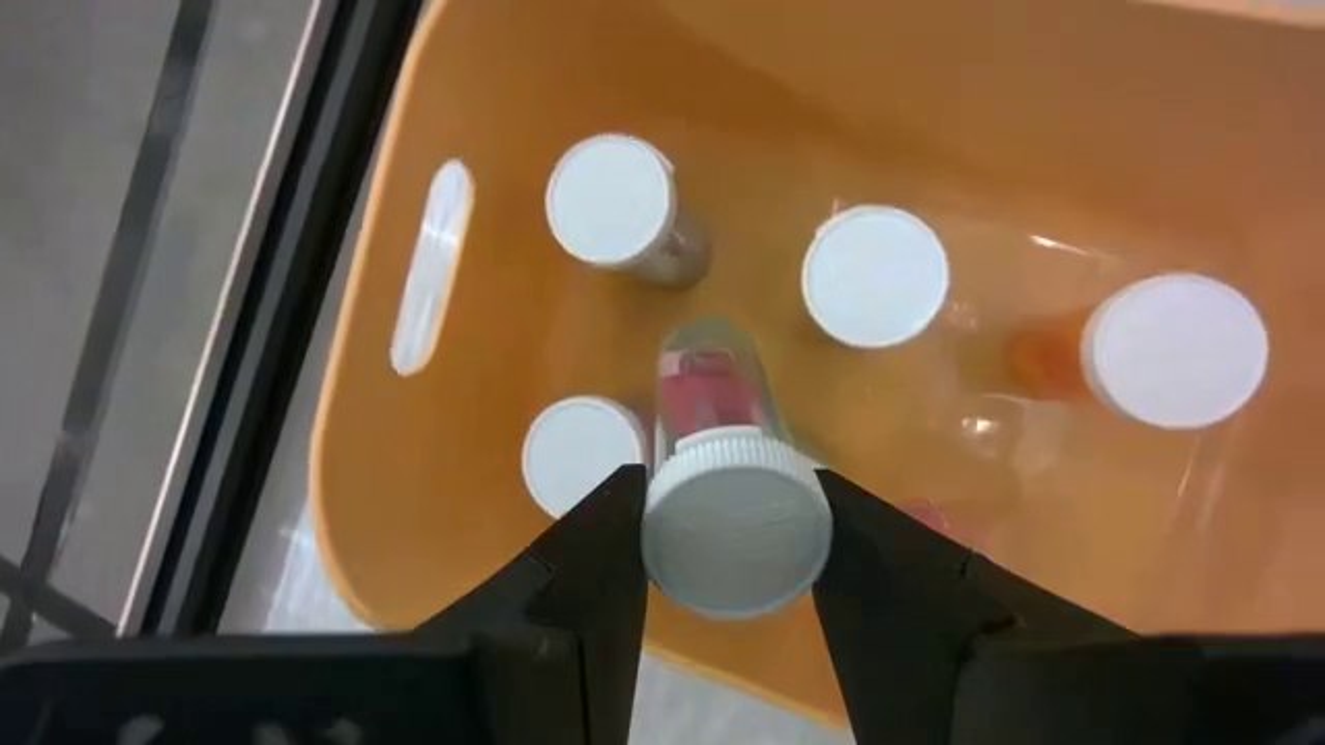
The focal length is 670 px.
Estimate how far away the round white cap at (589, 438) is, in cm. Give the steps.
Real size: about 2.7 cm
Opposite edges: (526, 479), (631, 412)
Size in the image = sqrt((631 - 526)^2 + (479 - 412)^2) = 125 px
Depth = focal length * real size / size in the image = 670 * 2.7 / 125 = 14.5 cm
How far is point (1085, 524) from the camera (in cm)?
17.5
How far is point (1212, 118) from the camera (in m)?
0.117
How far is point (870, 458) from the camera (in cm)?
18.7
